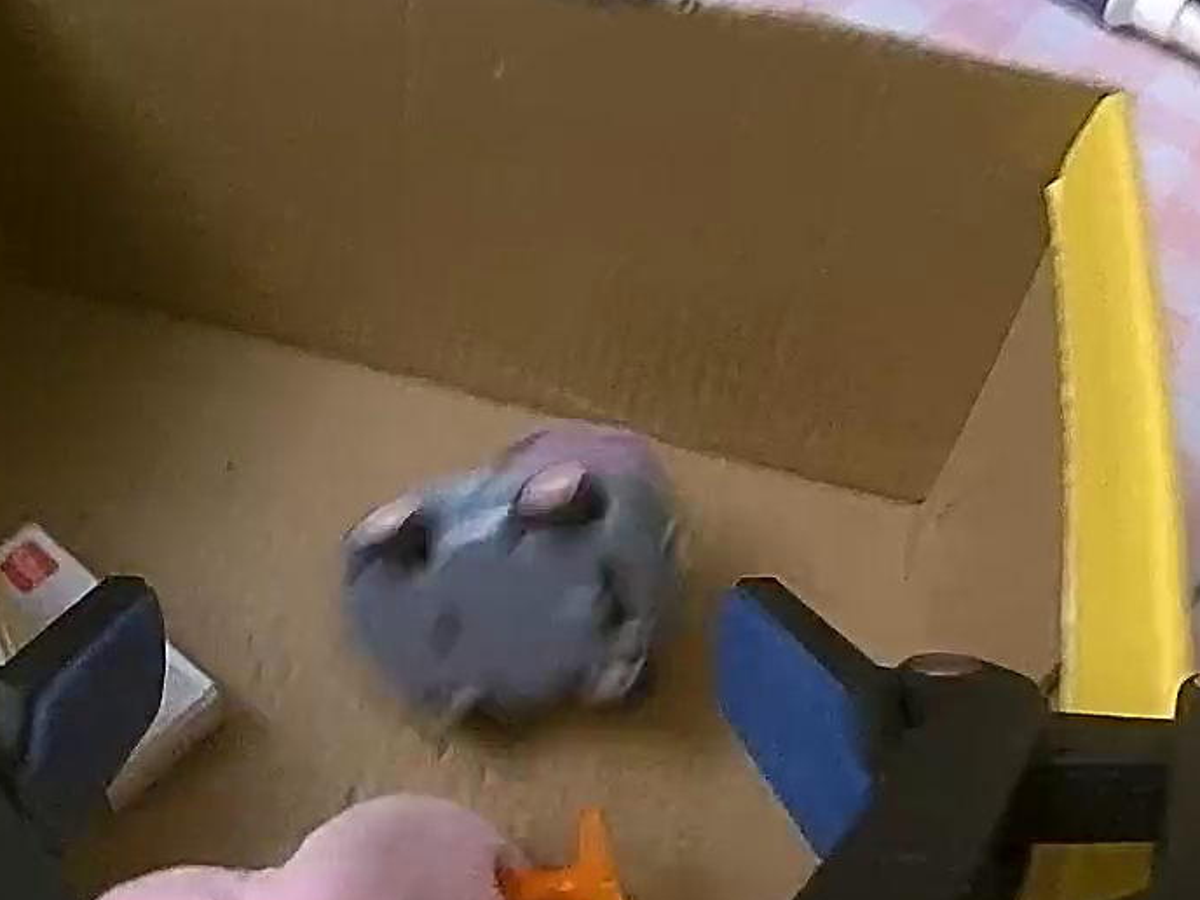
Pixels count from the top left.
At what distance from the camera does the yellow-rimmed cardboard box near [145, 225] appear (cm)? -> About 30.0 cm from the camera.
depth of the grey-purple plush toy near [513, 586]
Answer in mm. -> 226 mm, roughly.
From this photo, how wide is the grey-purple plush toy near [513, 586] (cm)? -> Roughly 6.1 cm.
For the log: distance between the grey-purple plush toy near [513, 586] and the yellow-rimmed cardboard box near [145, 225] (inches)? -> That's roughly 5.1 in.
